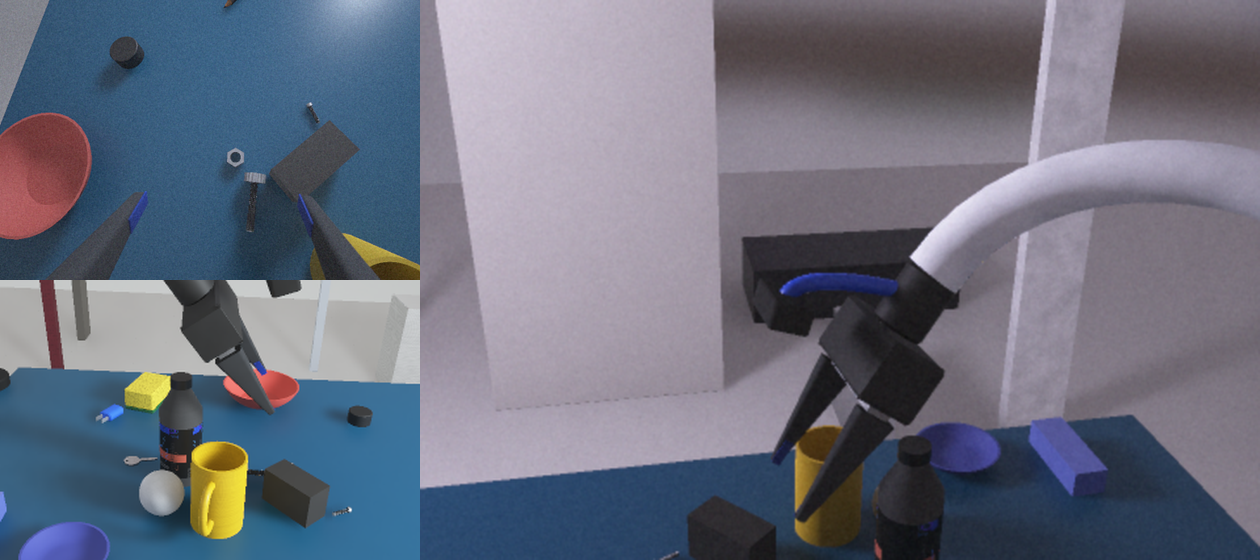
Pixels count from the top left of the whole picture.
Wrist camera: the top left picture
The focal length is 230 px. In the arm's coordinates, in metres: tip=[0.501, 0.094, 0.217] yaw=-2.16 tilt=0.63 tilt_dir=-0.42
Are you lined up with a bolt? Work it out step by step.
Bolt: at (253, 182)
Spot straight below the gripper: (239, 197)
Offset right in the picture ~ 0.016 m
Offset up in the picture ~ 0.016 m
Picture right, in the arm's axes = (cos(yaw), sin(yaw)) = (cos(-2.16), sin(-2.16)) = (-0.556, -0.831)
Picture up, in the arm's axes = (-sin(yaw), cos(yaw)) = (0.831, -0.556)
Move = offset right * picture right + offset up * picture up = 0.016 * (-0.556, -0.831) + 0.016 * (0.831, -0.556) = (0.004, -0.022) m
New position = tip + move = (0.501, 0.094) + (0.004, -0.022) = (0.505, 0.072) m
Distance to move = sqrt(0.004**2 + (-0.022)**2) = 0.022 m
Lined up (within 0.02 m)? 0.022 >= 0.02, so no
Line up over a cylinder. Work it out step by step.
Cylinder: at (126, 52)
Spot straight below the gripper: (239, 197)
Offset right in the picture ~ -0.158 m
Offset up in the picture ~ 0.186 m
Picture right, in the arm's axes = (cos(yaw), sin(yaw)) = (cos(-2.16), sin(-2.16)) = (-0.556, -0.831)
Picture up, in the arm's axes = (-sin(yaw), cos(yaw)) = (0.831, -0.556)
Move = offset right * picture right + offset up * picture up = -0.158 * (-0.556, -0.831) + 0.186 * (0.831, -0.556) = (0.242, 0.028) m
New position = tip + move = (0.501, 0.094) + (0.242, 0.028) = (0.743, 0.122) m
Distance to move = sqrt(0.242**2 + 0.028**2) = 0.244 m
Lined up before the move (within 0.02 m)? 0.244 >= 0.02, so no
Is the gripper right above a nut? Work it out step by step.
Nut: at (233, 152)
Spot straight below the gripper: (239, 197)
Offset right in the picture ~ -0.008 m
Offset up in the picture ~ 0.050 m
Picture right, in the arm's axes = (cos(yaw), sin(yaw)) = (cos(-2.16), sin(-2.16)) = (-0.556, -0.831)
Picture up, in the arm's axes = (-sin(yaw), cos(yaw)) = (0.831, -0.556)
Move = offset right * picture right + offset up * picture up = -0.008 * (-0.556, -0.831) + 0.050 * (0.831, -0.556) = (0.046, -0.021) m
New position = tip + move = (0.501, 0.094) + (0.046, -0.021) = (0.547, 0.073) m
Distance to move = sqrt(0.046**2 + (-0.021)**2) = 0.051 m
Lined up (within 0.02 m)? 0.051 >= 0.02, so no
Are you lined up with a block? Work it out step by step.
Block: at (313, 161)
Spot straight below the gripper: (239, 197)
Offset right in the picture ~ 0.075 m
Offset up in the picture ~ 0.034 m
Picture right, in the arm's axes = (cos(yaw), sin(yaw)) = (cos(-2.16), sin(-2.16)) = (-0.556, -0.831)
Picture up, in the arm's axes = (-sin(yaw), cos(yaw)) = (0.831, -0.556)
Move = offset right * picture right + offset up * picture up = 0.075 * (-0.556, -0.831) + 0.034 * (0.831, -0.556) = (-0.013, -0.081) m
New position = tip + move = (0.501, 0.094) + (-0.013, -0.081) = (0.488, 0.013) m
Distance to move = sqrt((-0.013)**2 + (-0.081)**2) = 0.082 m
Lined up (within 0.02 m)? 0.082 >= 0.02, so no
